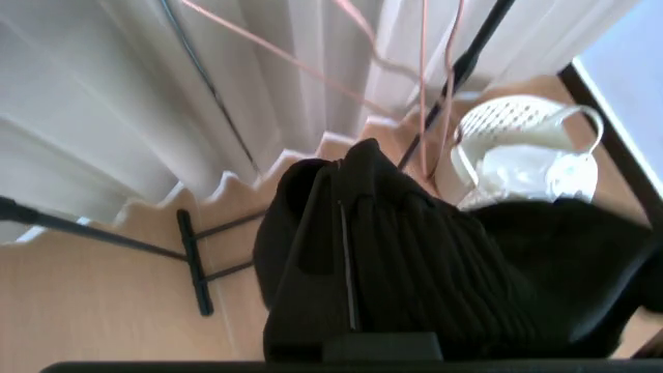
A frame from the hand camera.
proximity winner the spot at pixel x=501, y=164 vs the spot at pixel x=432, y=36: spot at pixel x=432, y=36
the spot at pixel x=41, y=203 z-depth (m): 0.960
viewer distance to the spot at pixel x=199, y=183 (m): 1.175
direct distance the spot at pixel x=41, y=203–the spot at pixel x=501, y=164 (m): 1.469
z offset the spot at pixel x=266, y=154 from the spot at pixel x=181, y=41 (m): 0.624
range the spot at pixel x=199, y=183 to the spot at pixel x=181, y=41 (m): 0.660
